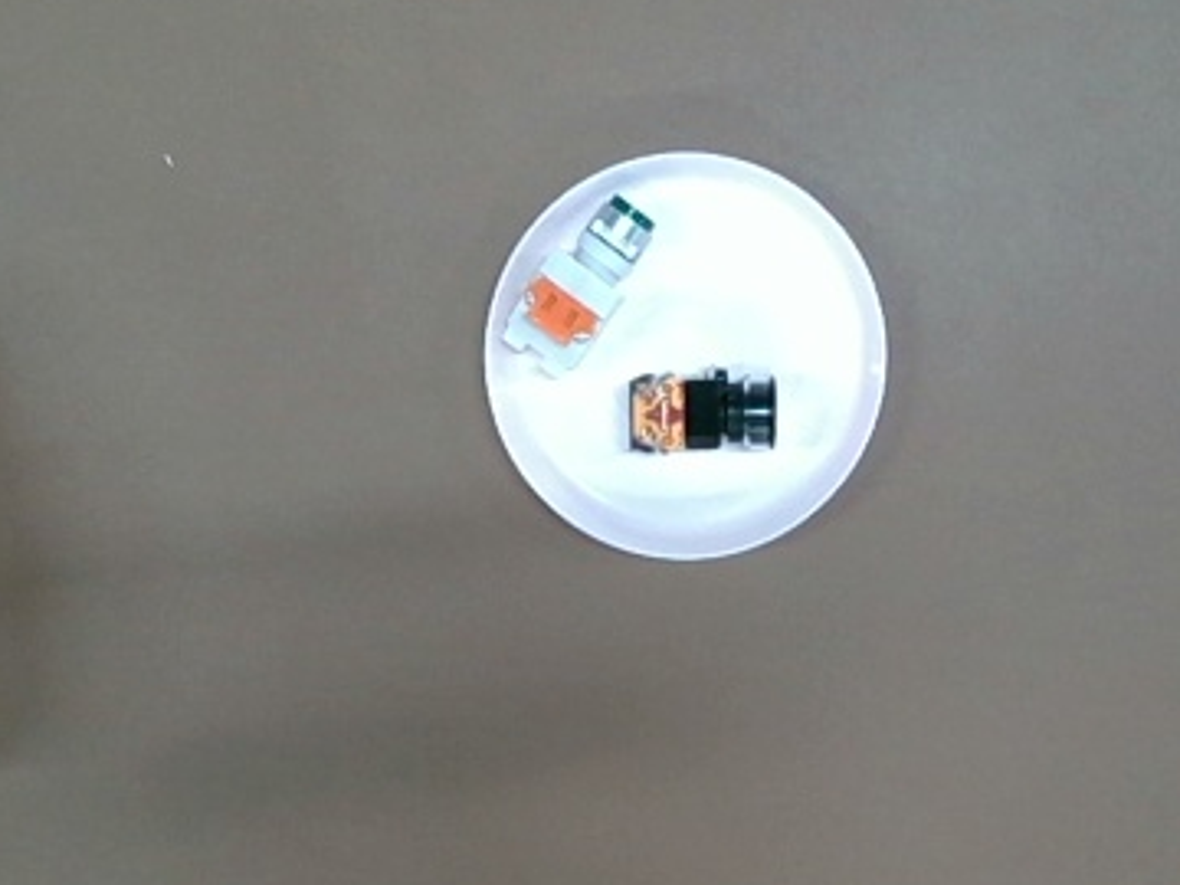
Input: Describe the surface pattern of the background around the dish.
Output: plain, no clear pattern
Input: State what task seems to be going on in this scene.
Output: Small switch-like parts seem to be being placed into or picked out of a round white dish.
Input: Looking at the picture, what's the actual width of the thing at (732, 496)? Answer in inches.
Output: 7.3 inches
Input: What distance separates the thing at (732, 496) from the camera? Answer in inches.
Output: 23.8 inches
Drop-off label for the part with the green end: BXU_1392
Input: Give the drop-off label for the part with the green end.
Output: BXU_1392
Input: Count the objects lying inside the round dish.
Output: two
